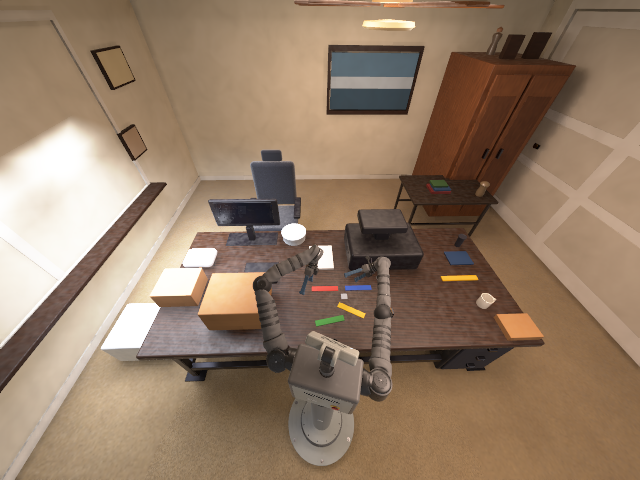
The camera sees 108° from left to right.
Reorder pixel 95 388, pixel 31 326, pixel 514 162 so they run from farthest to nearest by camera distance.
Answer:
pixel 514 162, pixel 95 388, pixel 31 326

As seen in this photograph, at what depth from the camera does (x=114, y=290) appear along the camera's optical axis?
2.580m

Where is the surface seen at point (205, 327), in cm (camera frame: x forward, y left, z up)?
(170.4, 83.9, -64.1)

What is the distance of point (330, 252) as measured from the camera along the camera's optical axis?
2209mm

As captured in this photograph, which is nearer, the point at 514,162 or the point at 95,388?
the point at 95,388

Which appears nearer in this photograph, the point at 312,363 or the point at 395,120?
the point at 312,363

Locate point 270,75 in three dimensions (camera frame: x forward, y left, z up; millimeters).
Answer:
(3464, 737, 2451)

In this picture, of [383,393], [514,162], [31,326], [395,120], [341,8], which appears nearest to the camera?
[383,393]

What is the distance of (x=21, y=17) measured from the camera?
1.768 meters

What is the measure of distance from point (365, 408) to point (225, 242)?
1983 mm

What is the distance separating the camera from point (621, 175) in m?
2.358

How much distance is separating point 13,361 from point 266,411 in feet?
5.842

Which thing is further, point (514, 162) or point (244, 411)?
point (514, 162)

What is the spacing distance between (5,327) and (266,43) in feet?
13.035

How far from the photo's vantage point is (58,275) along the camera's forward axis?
2008 mm

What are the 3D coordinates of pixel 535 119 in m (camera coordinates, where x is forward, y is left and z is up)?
(2.802, -2.597, 1.452)

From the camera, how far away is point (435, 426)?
1.929m

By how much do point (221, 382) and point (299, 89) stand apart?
3970 millimetres

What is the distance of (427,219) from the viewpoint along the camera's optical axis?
12.590ft

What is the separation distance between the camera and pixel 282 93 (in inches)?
143.05

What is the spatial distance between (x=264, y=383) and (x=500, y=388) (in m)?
2.163

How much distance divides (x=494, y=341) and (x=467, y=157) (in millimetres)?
2451

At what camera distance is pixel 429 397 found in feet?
6.802
